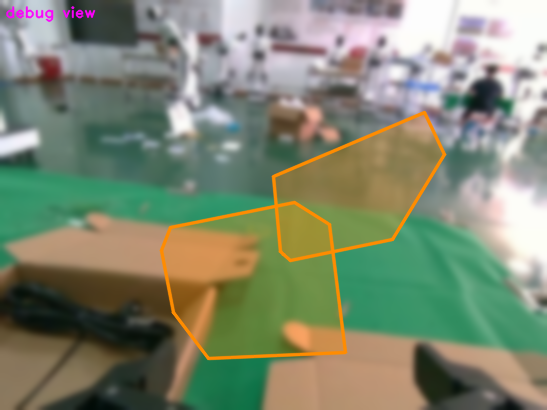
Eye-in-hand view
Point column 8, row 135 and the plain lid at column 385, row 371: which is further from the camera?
point column 8, row 135
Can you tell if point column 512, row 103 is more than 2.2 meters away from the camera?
yes
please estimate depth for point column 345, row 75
about 5.0 meters
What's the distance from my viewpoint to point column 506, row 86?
about 4.8 meters
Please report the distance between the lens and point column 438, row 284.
about 0.5 meters
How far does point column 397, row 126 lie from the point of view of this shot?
about 4.9 meters
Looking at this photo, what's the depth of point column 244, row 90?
about 5.8 meters
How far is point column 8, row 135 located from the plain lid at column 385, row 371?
about 3.0 meters
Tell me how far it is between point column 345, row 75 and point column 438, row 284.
about 5.0 meters
